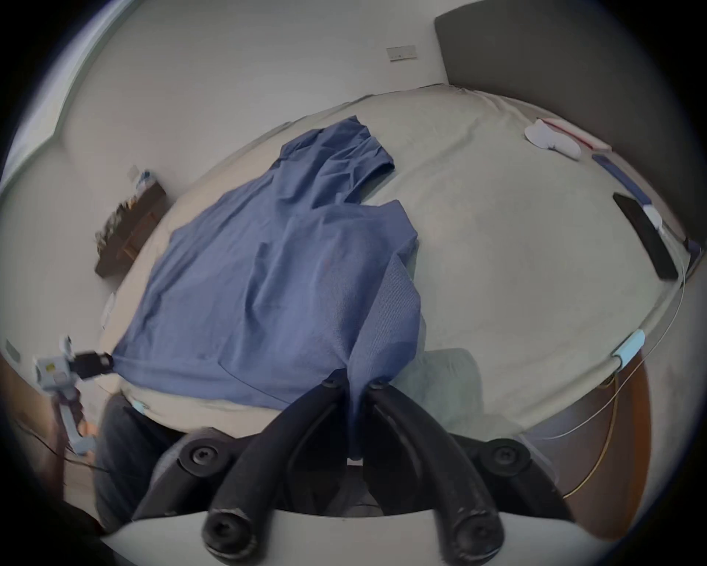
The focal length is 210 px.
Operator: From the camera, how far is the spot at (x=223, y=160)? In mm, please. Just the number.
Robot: 1111
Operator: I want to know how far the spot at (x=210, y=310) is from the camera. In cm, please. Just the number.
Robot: 23.0
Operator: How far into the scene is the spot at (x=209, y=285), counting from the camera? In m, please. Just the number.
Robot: 0.263
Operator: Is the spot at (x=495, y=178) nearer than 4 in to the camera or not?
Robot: No
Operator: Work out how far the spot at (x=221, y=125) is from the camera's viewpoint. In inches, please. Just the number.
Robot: 37.2
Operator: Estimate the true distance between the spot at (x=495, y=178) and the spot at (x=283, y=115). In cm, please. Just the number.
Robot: 136.3
